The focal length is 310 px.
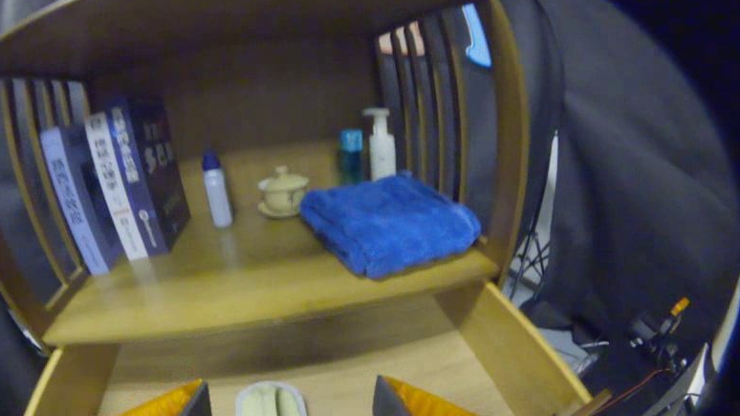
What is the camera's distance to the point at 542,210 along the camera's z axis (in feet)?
3.747

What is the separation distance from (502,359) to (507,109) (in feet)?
1.014

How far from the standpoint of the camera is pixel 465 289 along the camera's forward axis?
0.389 m

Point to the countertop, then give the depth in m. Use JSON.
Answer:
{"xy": [250, 279], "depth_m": 0.318}

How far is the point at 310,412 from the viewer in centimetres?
26.2

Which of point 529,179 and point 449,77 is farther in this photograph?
point 529,179

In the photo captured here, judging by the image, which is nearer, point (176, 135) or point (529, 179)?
point (176, 135)

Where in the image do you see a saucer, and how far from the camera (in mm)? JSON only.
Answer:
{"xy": [279, 215], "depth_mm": 476}

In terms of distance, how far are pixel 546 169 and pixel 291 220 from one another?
88.3cm

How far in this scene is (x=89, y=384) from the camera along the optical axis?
7.69 inches

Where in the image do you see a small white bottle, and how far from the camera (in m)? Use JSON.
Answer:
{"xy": [217, 190], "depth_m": 0.441}

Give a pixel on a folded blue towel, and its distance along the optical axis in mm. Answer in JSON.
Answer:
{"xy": [388, 222], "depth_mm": 341}

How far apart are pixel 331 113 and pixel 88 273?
1.703 ft

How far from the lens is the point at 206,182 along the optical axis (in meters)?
0.436

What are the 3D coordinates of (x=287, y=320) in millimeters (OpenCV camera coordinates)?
(-73, 117, 259)

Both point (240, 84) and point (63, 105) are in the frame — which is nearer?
point (63, 105)

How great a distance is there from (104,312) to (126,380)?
13.1cm

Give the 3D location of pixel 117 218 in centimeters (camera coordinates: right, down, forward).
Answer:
(-34.5, -0.1, 33.3)

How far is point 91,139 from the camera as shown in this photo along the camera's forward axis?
11.22 inches

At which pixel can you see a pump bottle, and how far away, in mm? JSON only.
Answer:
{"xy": [382, 143], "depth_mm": 526}

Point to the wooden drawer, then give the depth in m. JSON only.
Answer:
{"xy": [516, 342], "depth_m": 0.286}

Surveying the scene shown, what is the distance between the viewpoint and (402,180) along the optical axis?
0.475 m

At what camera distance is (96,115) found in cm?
27.9
